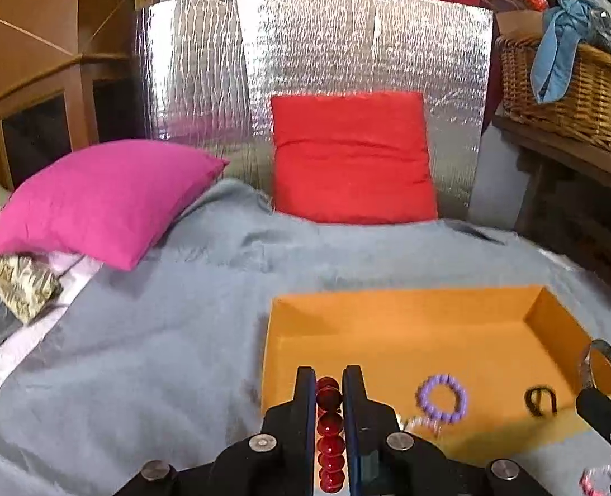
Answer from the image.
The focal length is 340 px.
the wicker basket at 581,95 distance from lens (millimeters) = 476
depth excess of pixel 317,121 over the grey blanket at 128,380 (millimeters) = 504
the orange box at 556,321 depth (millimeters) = 349
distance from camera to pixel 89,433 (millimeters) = 268
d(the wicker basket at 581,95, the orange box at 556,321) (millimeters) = 492
